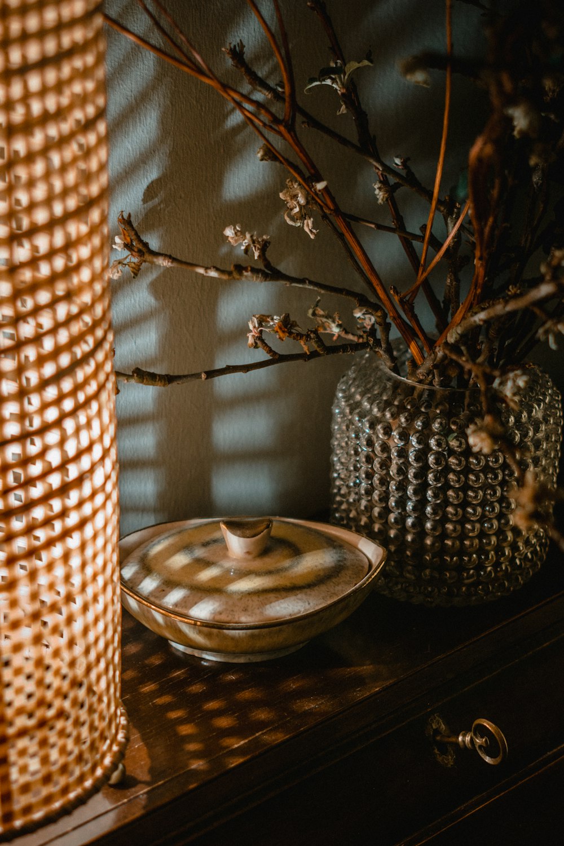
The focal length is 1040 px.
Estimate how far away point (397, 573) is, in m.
0.839
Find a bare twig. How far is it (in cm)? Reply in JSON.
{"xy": [234, 369], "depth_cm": 78.0}
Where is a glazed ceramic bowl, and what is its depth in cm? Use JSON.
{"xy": [245, 584], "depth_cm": 76.4}
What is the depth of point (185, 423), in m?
0.905
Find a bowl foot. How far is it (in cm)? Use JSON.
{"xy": [236, 656], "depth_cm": 78.4}
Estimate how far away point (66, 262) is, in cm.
55.8
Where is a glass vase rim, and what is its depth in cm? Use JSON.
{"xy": [418, 383], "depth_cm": 80.5}
